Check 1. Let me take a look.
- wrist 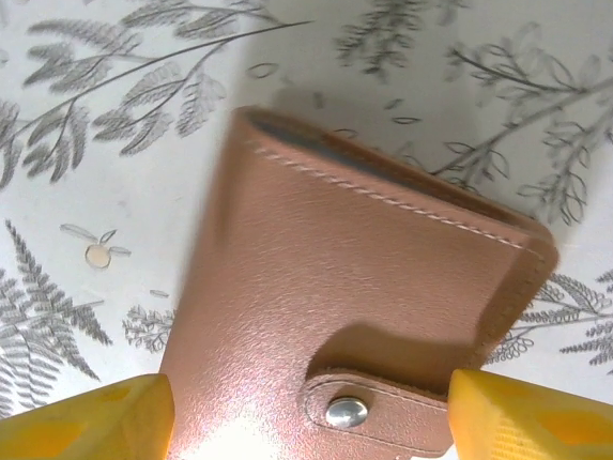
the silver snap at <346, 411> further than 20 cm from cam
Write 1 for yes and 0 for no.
0

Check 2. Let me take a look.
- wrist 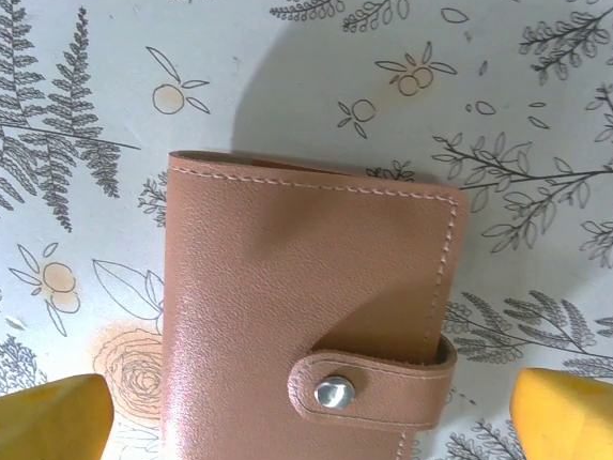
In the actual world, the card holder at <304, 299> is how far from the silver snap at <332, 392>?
2.4 cm

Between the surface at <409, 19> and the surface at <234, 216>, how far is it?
6.4 cm

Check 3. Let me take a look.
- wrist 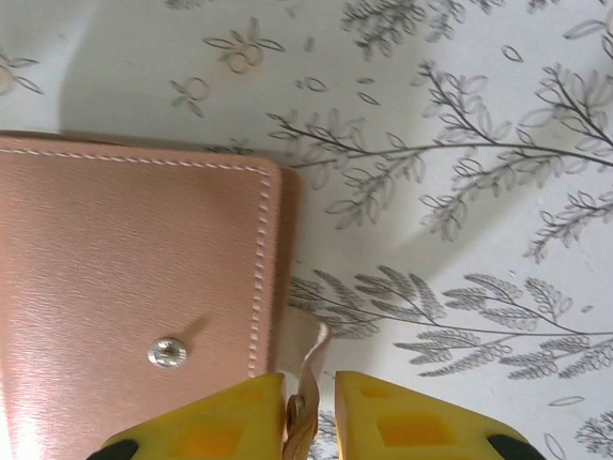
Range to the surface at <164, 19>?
10.4 cm

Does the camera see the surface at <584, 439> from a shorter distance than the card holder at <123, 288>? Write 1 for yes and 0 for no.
0

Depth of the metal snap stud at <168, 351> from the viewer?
10.6 cm

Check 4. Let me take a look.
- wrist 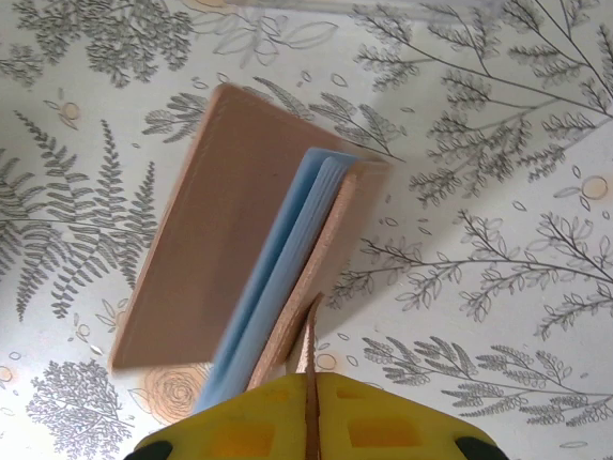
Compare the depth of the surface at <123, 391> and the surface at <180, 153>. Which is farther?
the surface at <123, 391>

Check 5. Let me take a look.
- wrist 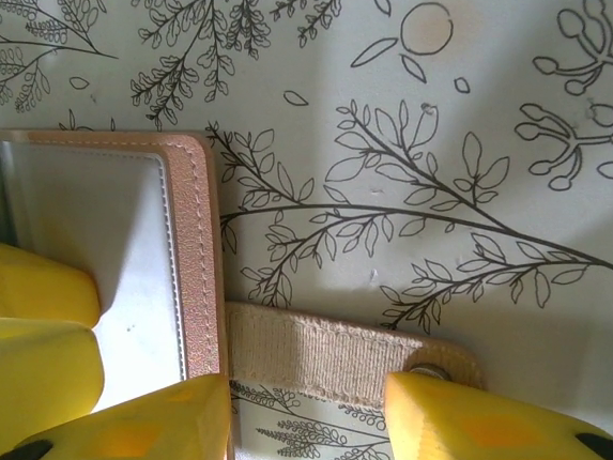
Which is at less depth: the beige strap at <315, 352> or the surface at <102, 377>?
the beige strap at <315, 352>

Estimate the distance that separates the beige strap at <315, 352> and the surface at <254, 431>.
3.4 cm

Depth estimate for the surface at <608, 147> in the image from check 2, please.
10.6 cm

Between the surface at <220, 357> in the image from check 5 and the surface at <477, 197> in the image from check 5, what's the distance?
7.0 cm

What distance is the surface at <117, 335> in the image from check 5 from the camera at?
11.9 cm

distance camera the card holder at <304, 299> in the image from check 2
10.1 cm

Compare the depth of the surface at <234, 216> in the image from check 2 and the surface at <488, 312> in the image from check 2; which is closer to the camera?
the surface at <234, 216> in the image from check 2

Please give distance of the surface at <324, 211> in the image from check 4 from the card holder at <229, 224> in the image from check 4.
3.4 cm

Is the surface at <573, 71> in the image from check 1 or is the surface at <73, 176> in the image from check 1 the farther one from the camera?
the surface at <73, 176> in the image from check 1

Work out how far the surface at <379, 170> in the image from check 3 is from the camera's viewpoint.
11.4 cm

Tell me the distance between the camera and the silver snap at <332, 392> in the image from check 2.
10.2 cm

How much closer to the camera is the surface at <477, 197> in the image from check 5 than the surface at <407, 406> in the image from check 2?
2.8 cm

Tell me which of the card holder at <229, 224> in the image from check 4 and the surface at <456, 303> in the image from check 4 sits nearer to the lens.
the card holder at <229, 224> in the image from check 4

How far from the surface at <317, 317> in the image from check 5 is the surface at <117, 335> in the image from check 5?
6.2 cm

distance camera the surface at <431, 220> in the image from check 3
11.8 cm

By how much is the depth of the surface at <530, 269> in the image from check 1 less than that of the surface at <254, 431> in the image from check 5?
2.7 cm

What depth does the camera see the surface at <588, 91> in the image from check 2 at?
10.3 cm

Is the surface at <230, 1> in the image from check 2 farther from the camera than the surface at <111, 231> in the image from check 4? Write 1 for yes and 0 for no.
0

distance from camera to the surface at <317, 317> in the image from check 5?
9.7 cm

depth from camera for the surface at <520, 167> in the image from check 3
11.3 cm

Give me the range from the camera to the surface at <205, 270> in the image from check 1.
9.6 cm

